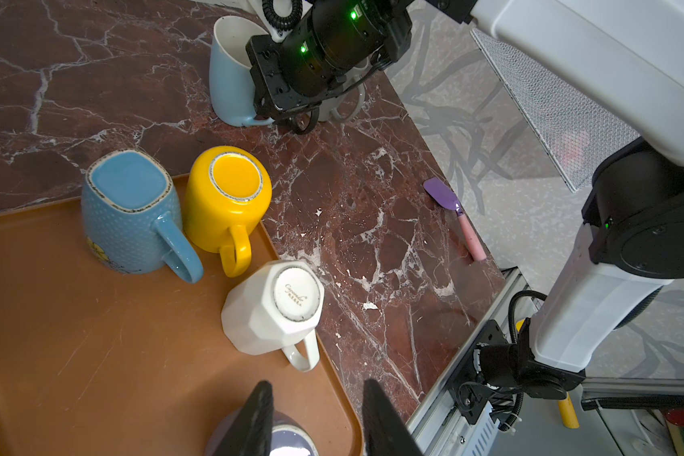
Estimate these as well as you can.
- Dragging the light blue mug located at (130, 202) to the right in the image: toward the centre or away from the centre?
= toward the centre
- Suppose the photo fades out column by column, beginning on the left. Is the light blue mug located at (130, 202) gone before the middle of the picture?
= yes
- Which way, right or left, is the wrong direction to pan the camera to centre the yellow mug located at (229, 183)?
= right
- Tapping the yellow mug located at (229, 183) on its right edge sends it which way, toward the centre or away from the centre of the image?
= away from the centre
